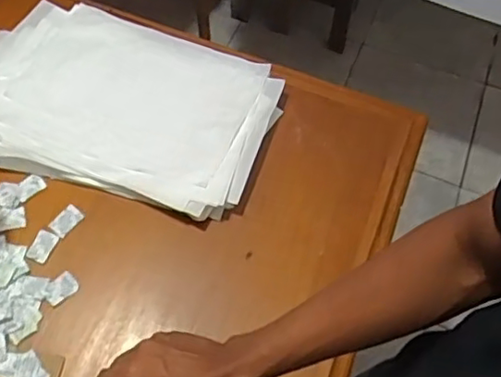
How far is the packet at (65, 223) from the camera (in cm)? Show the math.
Opposite edges: (53, 233), (78, 208)
Real size: about 4.8 cm
Apparent size = sqrt((78 - 53)^2 + (233 - 208)^2) = 35 px
Focal length: about 610 px
Distance from the camera = focal length * real size / apparent size = 610 * 4.8 / 35 = 83.7 cm
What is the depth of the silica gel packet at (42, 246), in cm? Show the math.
Opposite edges: (52, 232), (32, 261)
Real size: about 4.7 cm
Apparent size = sqrt((52 - 32)^2 + (261 - 232)^2) = 35 px
Distance from the camera = focal length * real size / apparent size = 610 * 4.7 / 35 = 81.9 cm
